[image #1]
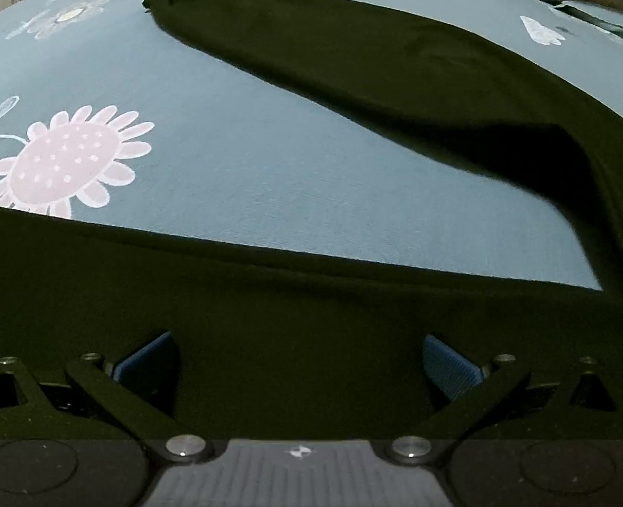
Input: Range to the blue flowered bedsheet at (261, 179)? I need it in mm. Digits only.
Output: 198
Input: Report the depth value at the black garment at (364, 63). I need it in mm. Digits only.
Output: 275
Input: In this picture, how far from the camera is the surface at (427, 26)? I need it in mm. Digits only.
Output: 334
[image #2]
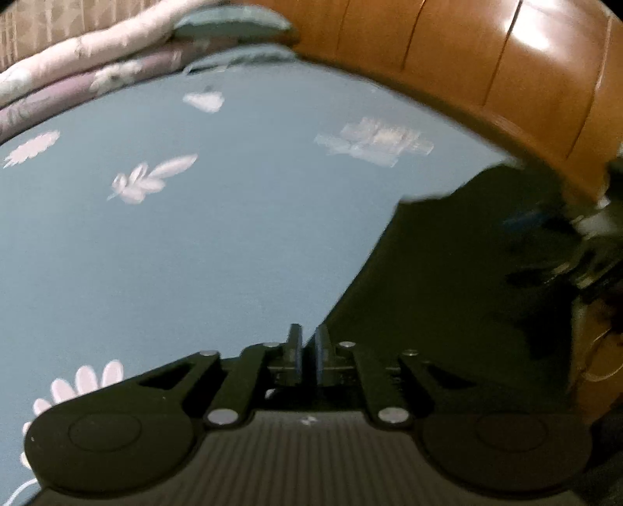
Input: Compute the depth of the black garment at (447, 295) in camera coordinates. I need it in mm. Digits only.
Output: 234
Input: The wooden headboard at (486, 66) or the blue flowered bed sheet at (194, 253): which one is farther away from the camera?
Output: wooden headboard
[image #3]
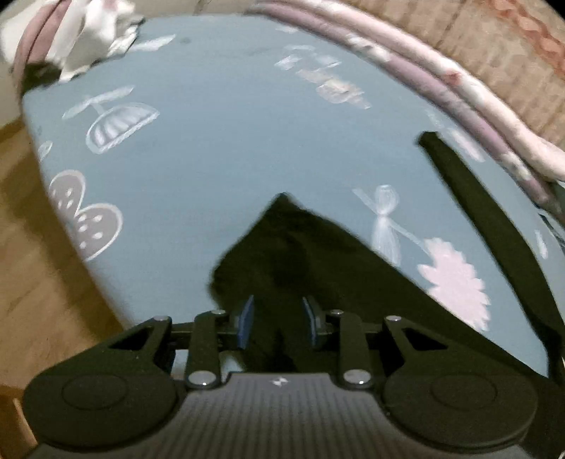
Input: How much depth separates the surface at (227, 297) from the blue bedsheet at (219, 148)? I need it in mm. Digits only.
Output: 91
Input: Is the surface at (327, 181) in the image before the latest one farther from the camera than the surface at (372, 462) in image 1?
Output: yes
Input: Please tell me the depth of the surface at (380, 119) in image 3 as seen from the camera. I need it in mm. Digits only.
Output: 460
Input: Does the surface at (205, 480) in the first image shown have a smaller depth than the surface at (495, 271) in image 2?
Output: yes
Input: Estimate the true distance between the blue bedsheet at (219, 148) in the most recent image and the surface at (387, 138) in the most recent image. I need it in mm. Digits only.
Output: 306
